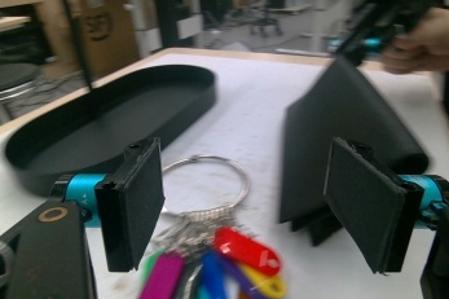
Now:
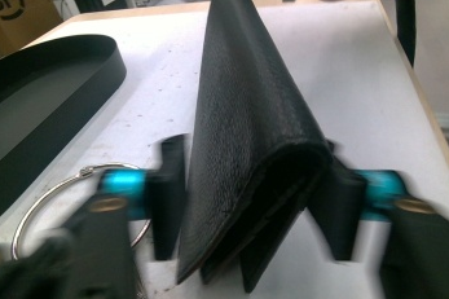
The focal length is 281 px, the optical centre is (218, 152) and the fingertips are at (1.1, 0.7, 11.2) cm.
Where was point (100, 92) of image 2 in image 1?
[202, 108]
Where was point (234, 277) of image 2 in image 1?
[304, 236]
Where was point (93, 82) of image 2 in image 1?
[199, 100]
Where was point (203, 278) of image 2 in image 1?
[293, 228]
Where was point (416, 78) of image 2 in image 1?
out of view
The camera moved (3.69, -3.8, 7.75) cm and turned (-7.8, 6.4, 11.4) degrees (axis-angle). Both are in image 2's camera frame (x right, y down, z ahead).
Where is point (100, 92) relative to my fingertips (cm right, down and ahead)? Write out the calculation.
In image 1: (202, 108)
Lens distortion: small
With the camera's turn undone = (202, 108) rotated by (7.8, -6.4, -11.4) degrees = (157, 74)
Disparity in x = 157 − 100 = 57 px
Pixels from centre = 157 − 218 = -61 px
Depth = (focal length × move right − pixels from centre × move ahead) / disparity = (281 × 3.69 − (-61) × 7.75) / 57 = (1036.89 − (-472.75)) / 57 = 1509.64 / 57 = 26.5 cm
Right of the camera = (x − centre x) × depth / focal length = (100 − 218) × 26.5 / 281 = -11.1 cm
Down from the camera = (y − centre y) × depth / focal length = (92 − 152) × 26.5 / 281 = -5.7 cm
From the fingertips = (right, down, depth) − fingertips = (-11.1, -5.7, 26.5) − (1.1, 0.7, 11.2) = (-12.2, -6.4, 15.3) cm
Between the fingers? no
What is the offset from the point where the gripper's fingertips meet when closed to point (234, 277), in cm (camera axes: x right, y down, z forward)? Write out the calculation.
In image 1: (304, 236)
Lens distortion: small
With the camera's turn undone = (304, 236) rotated by (7.8, -6.4, -11.4) degrees = (279, 180)
Disparity in y = 180 − 277 = -97 px
Pixels from centre = 180 − 152 = 28 px
Depth = (focal length × move down − pixels from centre × move ahead) / disparity = (281 × (-3.8) − 28 × 7.75) / (-97) = (-1067.8 − 217) / (-97) = -1284.8 / (-97) = 13.2 cm
Right of the camera = (x − centre x) × depth / focal length = (234 − 218) × 13.2 / 281 = 0.8 cm
Down from the camera = (y − centre y) × depth / focal length = (277 − 152) × 13.2 / 281 = 5.9 cm
From the fingertips = (right, down, depth) − fingertips = (0.8, 5.9, 13.2) − (1.1, 0.7, 11.2) = (-0.3, 5.2, 2.0) cm
Between the fingers? no
